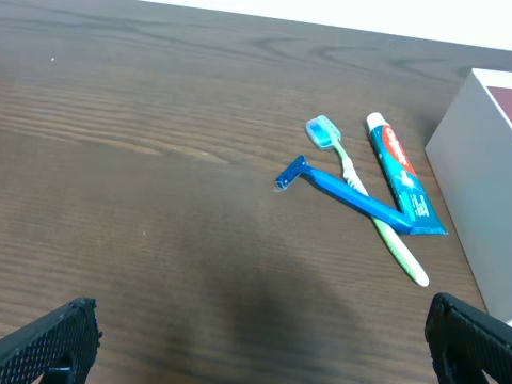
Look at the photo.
Straight-line range from the fingertips to the box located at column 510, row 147: 23.4 centimeters.
